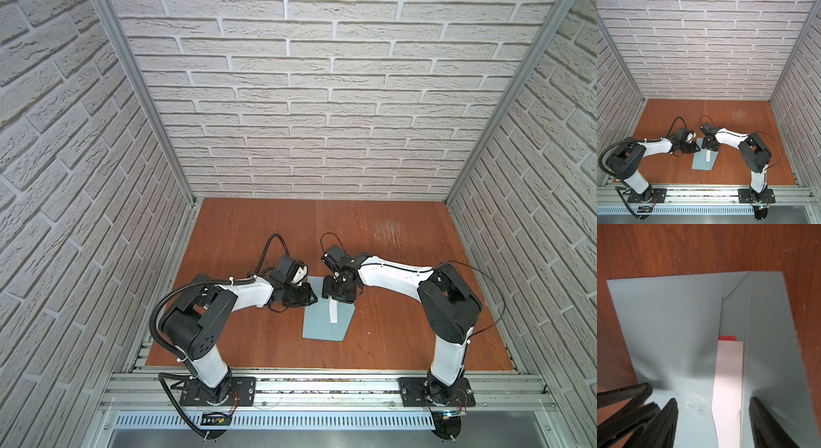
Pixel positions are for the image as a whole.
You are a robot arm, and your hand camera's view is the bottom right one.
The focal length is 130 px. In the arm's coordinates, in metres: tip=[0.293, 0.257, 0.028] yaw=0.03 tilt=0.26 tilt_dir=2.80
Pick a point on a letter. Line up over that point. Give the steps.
Letter: pixel (728, 379)
Where the gripper would land: (716, 387)
Offset right in the image ≈ 0.010 m
Offset up in the image ≈ 0.010 m
Image right, in the arm's axes = (cos(yaw), sin(yaw)) = (cos(0.03), sin(0.03)) = (1.000, 0.030)
Image up, in the arm's axes = (-sin(yaw), cos(yaw)) = (-0.030, 1.000)
Move = offset right · image right + offset up · image up = 0.010 · (1.000, 0.030) + 0.010 · (-0.030, 1.000) = (0.010, 0.010) m
Target = tip + move = (0.293, 0.257) + (0.010, 0.010) = (0.303, 0.267) m
Distance to move = √(0.010² + 0.010²) = 0.014 m
Lined up already (within 0.02 m)? 0.014 < 0.02, so yes
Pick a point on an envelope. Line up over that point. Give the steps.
Envelope: pixel (667, 321)
Where the gripper would land: (716, 387)
Offset right in the image ≈ -0.040 m
Offset up in the image ≈ 0.053 m
Image right, in the arm's axes = (cos(yaw), sin(yaw)) = (cos(0.03), sin(0.03)) = (1.000, 0.030)
Image up, in the arm's axes = (-sin(yaw), cos(yaw)) = (-0.030, 1.000)
Move = offset right · image right + offset up · image up = -0.040 · (1.000, 0.030) + 0.053 · (-0.030, 1.000) = (-0.042, 0.052) m
Target = tip + move = (0.293, 0.257) + (-0.042, 0.052) = (0.251, 0.309) m
Distance to move = √((-0.042)² + 0.052²) = 0.067 m
Lined up already (within 0.02 m)? 0.067 ≥ 0.02, so no
